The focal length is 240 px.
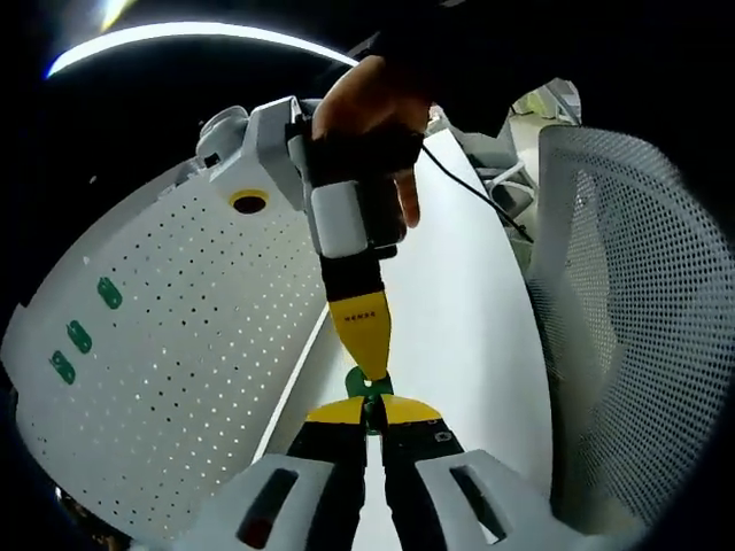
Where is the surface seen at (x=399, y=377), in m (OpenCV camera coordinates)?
(0.035, 0.110, 0.267)

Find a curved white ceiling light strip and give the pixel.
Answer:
(195, 29)

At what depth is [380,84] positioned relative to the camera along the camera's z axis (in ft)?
0.360

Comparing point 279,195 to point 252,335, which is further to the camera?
point 252,335

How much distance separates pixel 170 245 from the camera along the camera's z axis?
0.860ft

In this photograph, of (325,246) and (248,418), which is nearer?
(325,246)

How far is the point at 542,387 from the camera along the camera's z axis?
155mm

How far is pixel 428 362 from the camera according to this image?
0.847 feet

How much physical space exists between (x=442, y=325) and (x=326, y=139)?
24.6 cm

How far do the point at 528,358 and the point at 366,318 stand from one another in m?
0.178

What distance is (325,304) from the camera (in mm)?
497

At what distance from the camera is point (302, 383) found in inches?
14.26

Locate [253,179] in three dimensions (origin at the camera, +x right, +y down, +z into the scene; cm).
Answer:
(-6.8, -6.0, 12.1)

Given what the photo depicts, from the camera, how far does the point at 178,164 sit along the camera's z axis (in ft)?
7.414

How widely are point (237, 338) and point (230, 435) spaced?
15.1cm

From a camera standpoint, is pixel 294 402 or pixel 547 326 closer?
pixel 547 326

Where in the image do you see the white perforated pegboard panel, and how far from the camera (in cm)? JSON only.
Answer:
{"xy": [172, 344], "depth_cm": 23.5}

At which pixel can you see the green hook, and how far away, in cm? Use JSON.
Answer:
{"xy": [370, 385], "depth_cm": 11.9}

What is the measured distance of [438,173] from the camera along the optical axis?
0.729m

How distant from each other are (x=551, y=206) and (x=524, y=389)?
0.556 feet
